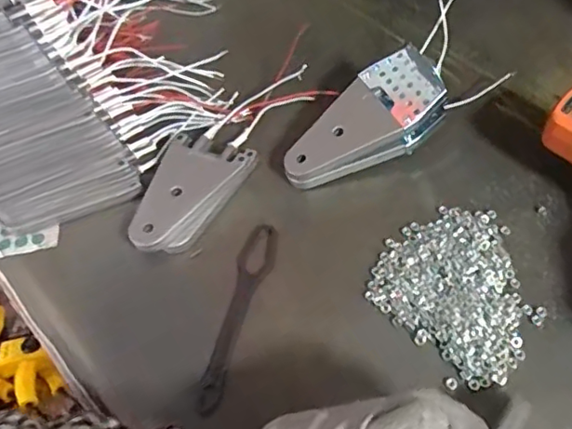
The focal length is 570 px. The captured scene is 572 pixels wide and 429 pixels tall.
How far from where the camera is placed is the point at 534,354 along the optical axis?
364 millimetres

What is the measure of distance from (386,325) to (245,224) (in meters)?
0.138

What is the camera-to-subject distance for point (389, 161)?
0.461 meters

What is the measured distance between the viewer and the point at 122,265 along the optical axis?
1.494 ft

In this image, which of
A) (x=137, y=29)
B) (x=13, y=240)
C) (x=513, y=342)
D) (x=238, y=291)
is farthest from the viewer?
(x=137, y=29)

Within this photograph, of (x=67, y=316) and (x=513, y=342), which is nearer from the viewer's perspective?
(x=513, y=342)

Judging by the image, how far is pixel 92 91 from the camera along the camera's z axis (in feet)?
1.422

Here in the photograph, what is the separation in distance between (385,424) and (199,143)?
30.3cm

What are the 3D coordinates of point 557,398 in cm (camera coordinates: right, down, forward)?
(17.3, 11.8, 34.8)

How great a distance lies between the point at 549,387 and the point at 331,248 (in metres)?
0.180

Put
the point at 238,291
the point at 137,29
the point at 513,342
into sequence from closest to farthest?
the point at 513,342 → the point at 238,291 → the point at 137,29

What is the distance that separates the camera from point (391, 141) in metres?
0.439

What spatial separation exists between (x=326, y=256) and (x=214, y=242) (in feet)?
0.290

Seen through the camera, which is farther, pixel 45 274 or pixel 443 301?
pixel 45 274

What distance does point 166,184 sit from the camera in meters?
0.459

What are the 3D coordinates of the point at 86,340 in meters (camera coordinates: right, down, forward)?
(-0.143, 0.091, 0.431)

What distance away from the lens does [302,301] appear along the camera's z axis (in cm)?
41.0

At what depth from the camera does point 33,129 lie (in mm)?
408

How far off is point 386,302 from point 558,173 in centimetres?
18.4

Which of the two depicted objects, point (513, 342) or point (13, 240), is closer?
point (513, 342)

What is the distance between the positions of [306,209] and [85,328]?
186mm

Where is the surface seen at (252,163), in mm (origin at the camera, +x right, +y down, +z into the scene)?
(-27, -42, 476)

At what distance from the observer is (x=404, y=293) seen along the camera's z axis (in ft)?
1.285
